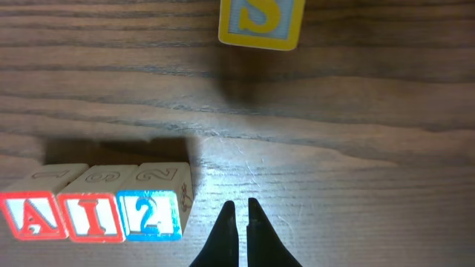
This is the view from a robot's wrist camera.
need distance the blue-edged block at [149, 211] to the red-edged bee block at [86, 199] Approx. 0.031 m.
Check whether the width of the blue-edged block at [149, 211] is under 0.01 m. No.
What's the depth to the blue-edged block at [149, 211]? Approx. 0.116 m.
